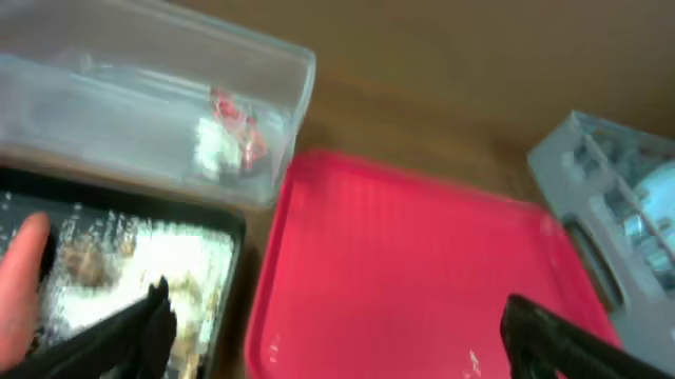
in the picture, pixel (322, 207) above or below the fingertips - above
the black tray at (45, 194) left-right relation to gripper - left
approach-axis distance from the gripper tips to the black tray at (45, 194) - 21 centimeters
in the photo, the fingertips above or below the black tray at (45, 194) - below
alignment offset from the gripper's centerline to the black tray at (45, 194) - left: 27 centimeters, down: 7 centimeters
